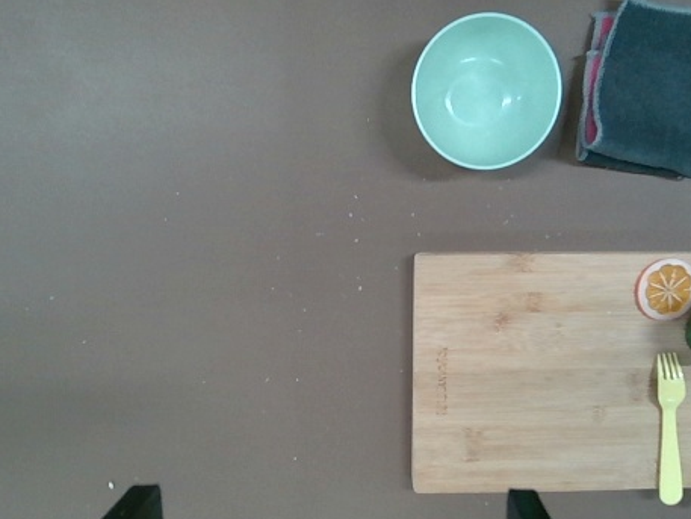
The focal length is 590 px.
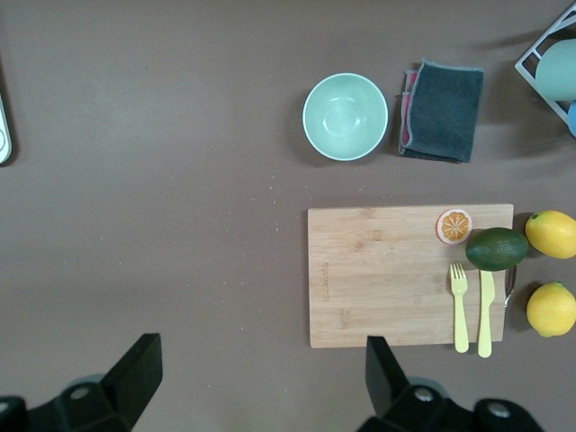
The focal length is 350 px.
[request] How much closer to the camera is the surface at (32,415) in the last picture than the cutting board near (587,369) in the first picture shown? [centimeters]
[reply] 43.0 cm.
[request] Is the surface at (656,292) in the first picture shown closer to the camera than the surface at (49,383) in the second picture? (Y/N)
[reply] Y.
